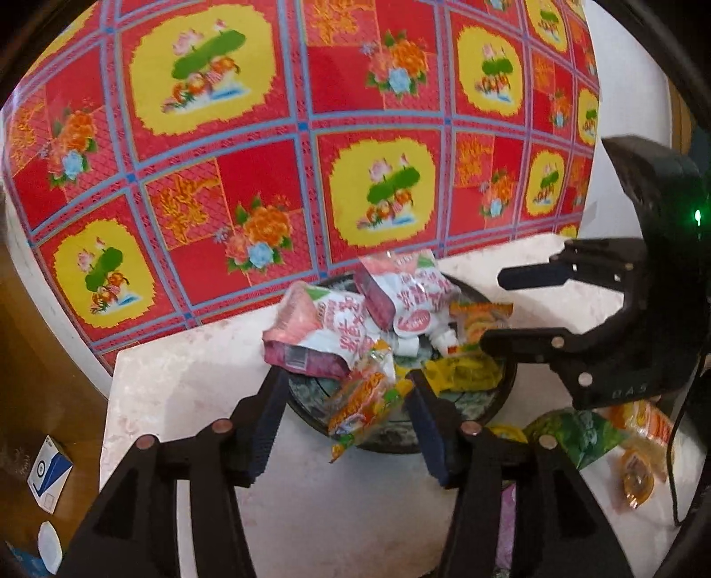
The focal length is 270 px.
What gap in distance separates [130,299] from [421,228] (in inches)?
12.57

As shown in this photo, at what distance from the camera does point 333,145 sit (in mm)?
203

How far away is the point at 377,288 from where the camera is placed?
0.193 metres

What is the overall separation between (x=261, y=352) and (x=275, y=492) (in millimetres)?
112

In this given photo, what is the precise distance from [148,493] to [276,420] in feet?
0.193

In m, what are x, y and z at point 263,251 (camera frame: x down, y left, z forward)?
(-0.049, 0.075, 0.240)

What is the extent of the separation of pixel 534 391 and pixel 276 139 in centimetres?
27.5

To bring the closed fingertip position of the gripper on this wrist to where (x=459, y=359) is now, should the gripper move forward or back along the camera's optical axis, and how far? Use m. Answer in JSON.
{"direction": "forward", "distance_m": 0.026}

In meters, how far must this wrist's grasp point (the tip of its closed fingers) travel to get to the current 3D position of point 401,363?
0.064

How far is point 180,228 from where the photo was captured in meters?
0.197

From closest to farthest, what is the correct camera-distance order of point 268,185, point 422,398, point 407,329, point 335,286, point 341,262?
point 422,398 < point 407,329 < point 268,185 < point 335,286 < point 341,262

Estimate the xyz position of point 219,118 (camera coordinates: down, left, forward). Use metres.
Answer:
(-0.142, 0.096, 0.156)

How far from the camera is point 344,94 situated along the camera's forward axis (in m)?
0.176

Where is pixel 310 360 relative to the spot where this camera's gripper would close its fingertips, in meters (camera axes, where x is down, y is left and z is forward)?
(-0.001, 0.020, 0.027)

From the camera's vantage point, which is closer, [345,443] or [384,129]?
[345,443]

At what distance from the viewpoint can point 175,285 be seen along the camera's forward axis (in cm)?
22.3

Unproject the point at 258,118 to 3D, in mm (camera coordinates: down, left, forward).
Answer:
(-145, 67, 168)

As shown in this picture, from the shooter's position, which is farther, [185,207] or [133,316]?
[133,316]

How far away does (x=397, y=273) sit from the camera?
0.637ft

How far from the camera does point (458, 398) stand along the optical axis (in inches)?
5.92

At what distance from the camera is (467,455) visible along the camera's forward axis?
6.6 cm

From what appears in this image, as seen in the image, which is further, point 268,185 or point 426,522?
point 268,185

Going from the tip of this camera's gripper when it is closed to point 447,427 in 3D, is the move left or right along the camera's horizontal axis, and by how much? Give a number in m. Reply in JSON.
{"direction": "right", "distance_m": 0.034}

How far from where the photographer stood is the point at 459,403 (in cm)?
14.6

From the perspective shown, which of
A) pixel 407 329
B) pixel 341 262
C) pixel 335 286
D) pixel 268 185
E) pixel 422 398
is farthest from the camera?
pixel 341 262

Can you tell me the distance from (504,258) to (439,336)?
7.29 inches

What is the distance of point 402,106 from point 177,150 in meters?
0.197
